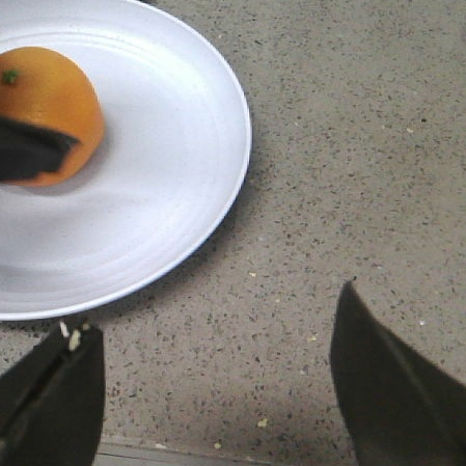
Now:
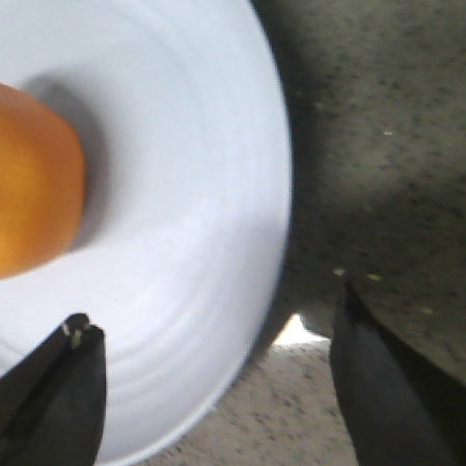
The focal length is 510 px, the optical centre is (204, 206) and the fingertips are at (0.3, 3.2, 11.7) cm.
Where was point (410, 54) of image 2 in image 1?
[306, 177]
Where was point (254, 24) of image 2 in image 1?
[246, 113]
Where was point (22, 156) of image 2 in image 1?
[88, 104]
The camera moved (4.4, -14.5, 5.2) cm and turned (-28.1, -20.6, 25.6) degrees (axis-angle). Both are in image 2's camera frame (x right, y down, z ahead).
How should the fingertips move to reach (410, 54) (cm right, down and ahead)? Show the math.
Same point in image 1: (306, 177)
Lens distortion: small
Corrected for the turn = (306, 177) rotated by (28.1, 20.6, -25.6) degrees = (462, -243)
Parallax in y = -243 − 54 = -297 px
Pixels from centre = -243 − 206 = -449 px
Depth = (focal length × move down − pixels from centre × move ahead) ÷ parallax = (510 × (-14.5) − (-449) × 5.2) ÷ (-297) = (-7395 − (-2334.8)) ÷ (-297) = -5060.2 ÷ (-297) = 17.0 cm
Right of the camera = (x − centre x) × depth ÷ focal length = (410 − 204) × 17.0 ÷ 510 = 6.9 cm
Down from the camera = (y − centre y) × depth ÷ focal length = (54 − 206) × 17.0 ÷ 510 = -5.1 cm
From the fingertips = (right, down, depth) − fingertips = (6.9, -5.1, 17.0) − (0.3, 3.2, 11.7) = (6.6, -8.3, 5.3) cm
If I closed now, would that point be between the fingertips? no
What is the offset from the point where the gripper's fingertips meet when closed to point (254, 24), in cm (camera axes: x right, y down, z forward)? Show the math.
Same point in image 1: (246, 113)
Lens distortion: small
Corrected for the turn = (246, 113) rotated by (28.1, 20.6, -25.6) degrees = (347, -284)
Parallax in y = -284 − 24 = -308 px
Pixels from centre = -284 − 206 = -490 px
Depth = (focal length × move down − pixels from centre × move ahead) ÷ parallax = (510 × (-14.5) − (-490) × 5.2) ÷ (-308) = (-7395 − (-2548)) ÷ (-308) = -4847 ÷ (-308) = 15.7 cm
Right of the camera = (x − centre x) × depth ÷ focal length = (254 − 204) × 15.7 ÷ 510 = 1.5 cm
Down from the camera = (y − centre y) × depth ÷ focal length = (24 − 206) × 15.7 ÷ 510 = -5.6 cm
From the fingertips = (right, down, depth) − fingertips = (1.5, -5.6, 15.7) − (0.3, 3.2, 11.7) = (1.2, -8.8, 4.0) cm
If I closed now, would that point be between the fingertips? no
